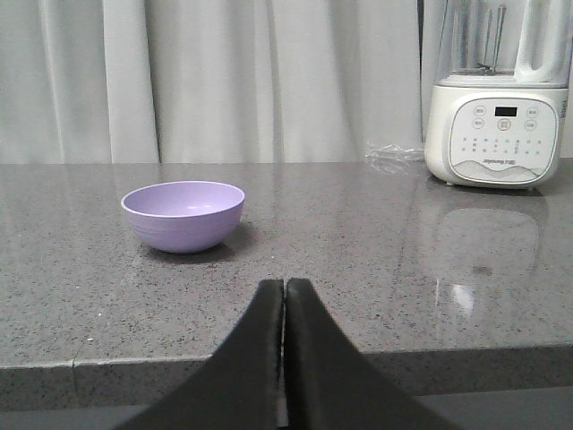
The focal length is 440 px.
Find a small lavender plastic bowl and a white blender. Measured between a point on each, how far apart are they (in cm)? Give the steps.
Small lavender plastic bowl: pixel (188, 228), depth: about 44.5 cm
White blender: pixel (498, 107), depth: about 67.8 cm
Offset in the image plane: about 45.0 cm
Depth offset = 67.8 - 44.5 = 23.3 cm
Total distance = sqrt(offset in the image plane^2 + depth offset^2) = sqrt(45.0^2 + 23.3^2) = 50.7 cm
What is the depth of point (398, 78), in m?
0.925
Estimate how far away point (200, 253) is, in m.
0.494
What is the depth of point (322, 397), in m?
0.067
